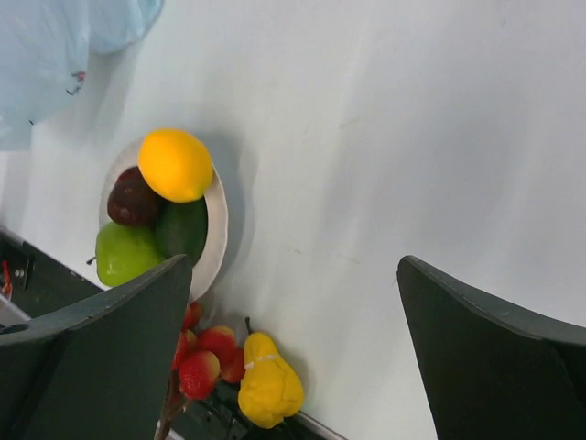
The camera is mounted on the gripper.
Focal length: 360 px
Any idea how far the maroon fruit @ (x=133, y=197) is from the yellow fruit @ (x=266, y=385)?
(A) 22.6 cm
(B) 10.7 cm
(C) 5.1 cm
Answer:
(A) 22.6 cm
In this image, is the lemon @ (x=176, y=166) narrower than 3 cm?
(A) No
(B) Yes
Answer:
(A) No
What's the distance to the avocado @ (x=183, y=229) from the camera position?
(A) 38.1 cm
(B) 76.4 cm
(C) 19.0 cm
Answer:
(A) 38.1 cm
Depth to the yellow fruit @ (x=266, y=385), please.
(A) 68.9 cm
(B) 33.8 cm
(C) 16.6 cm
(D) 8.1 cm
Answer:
(B) 33.8 cm
